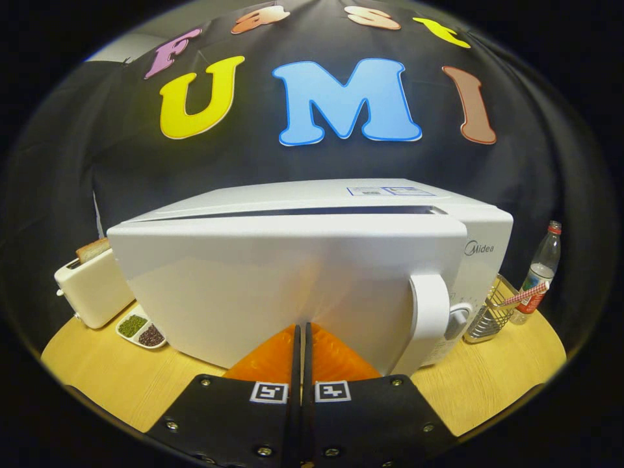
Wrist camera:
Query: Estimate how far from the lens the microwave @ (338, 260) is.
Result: Looks like 0.116 metres.
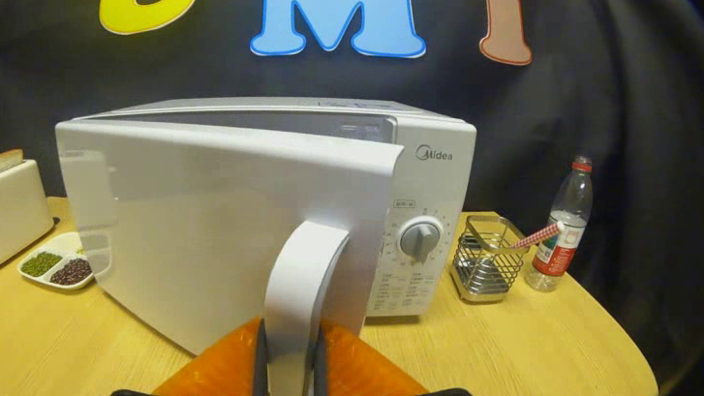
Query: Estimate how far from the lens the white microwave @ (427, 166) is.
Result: Looks like 0.254 metres.
